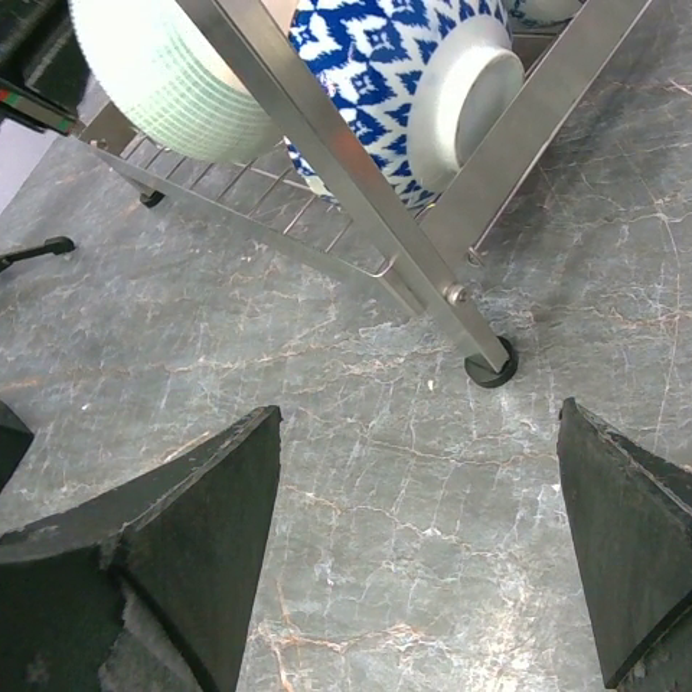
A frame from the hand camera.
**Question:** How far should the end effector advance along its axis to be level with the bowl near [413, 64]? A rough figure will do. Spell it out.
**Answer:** Thirteen centimetres

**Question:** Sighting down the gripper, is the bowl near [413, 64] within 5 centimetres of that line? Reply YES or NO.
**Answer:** YES

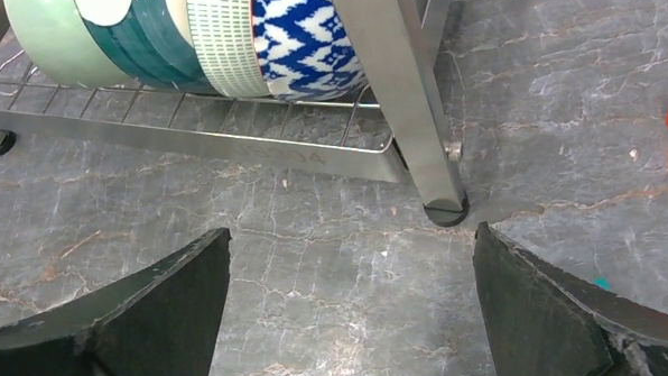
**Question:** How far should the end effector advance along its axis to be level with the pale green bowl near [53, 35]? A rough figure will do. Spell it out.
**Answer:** Twelve centimetres

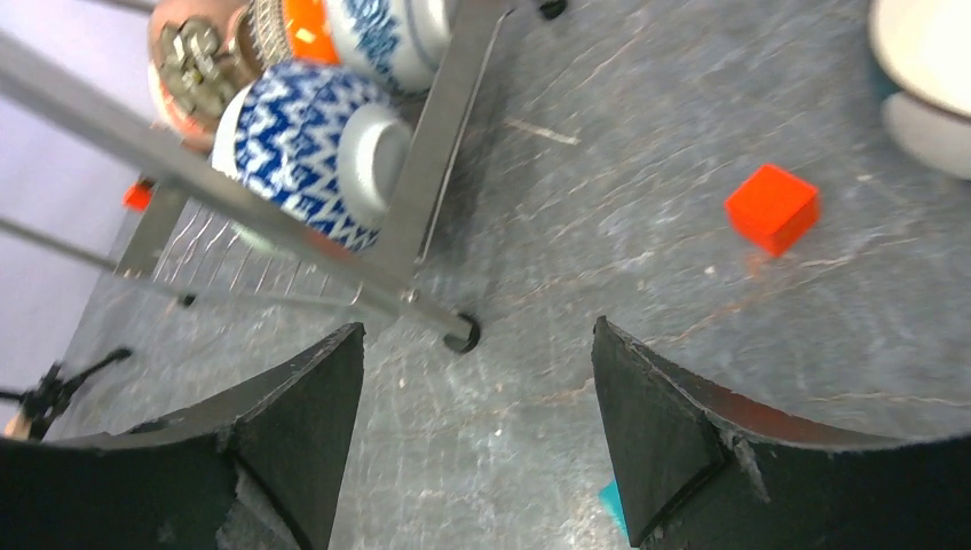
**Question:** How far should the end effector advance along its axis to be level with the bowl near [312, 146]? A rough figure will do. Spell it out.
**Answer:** Twelve centimetres

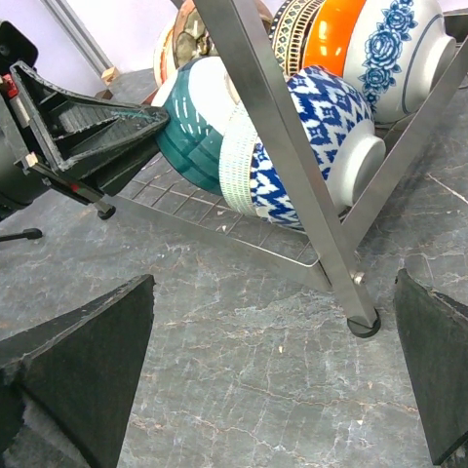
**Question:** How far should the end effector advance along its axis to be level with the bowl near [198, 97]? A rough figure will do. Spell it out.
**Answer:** Eighteen centimetres

